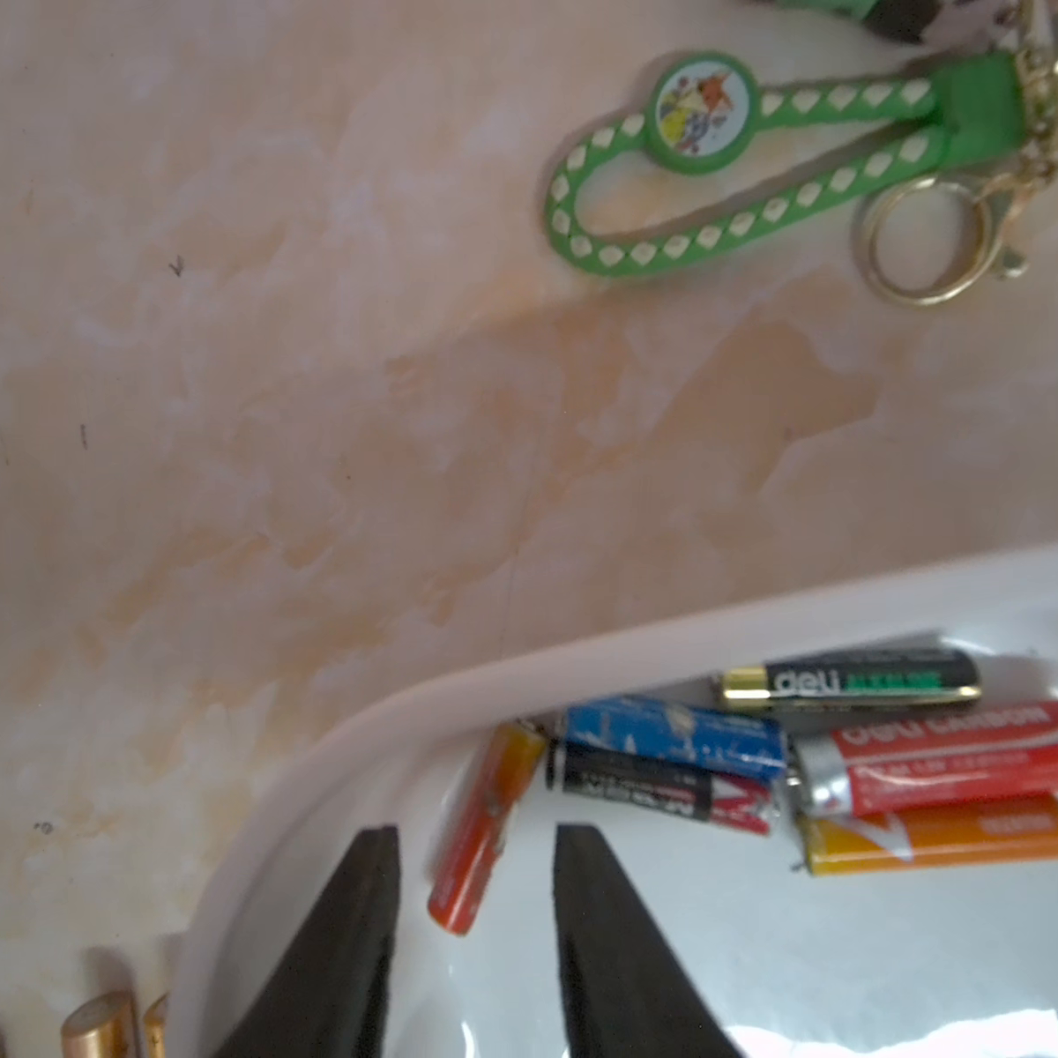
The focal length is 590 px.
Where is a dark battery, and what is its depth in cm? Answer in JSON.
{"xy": [671, 787], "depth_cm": 11.5}
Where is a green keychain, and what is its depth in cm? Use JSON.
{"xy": [983, 134], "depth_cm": 11.2}
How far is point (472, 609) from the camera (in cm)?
13.5
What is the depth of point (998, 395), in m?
0.117
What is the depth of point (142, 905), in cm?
14.9
